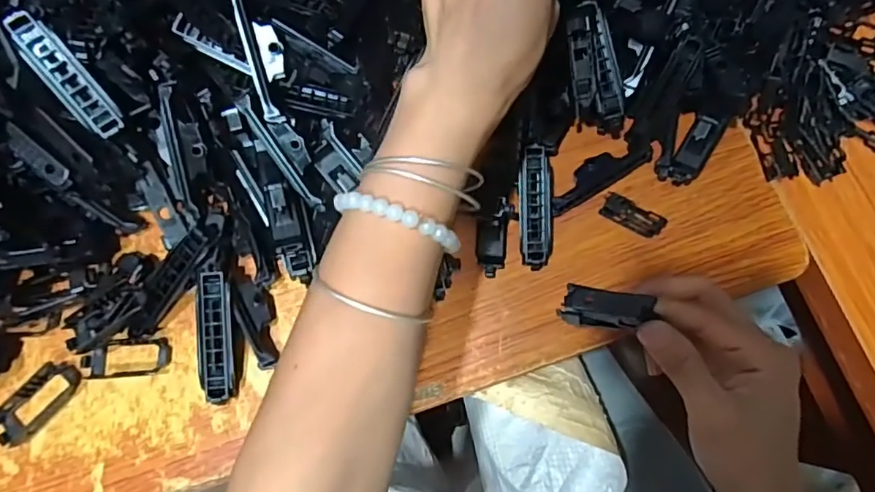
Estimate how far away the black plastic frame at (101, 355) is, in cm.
32.8
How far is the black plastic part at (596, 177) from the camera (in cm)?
35.9
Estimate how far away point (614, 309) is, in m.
0.28
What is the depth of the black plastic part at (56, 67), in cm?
29.4
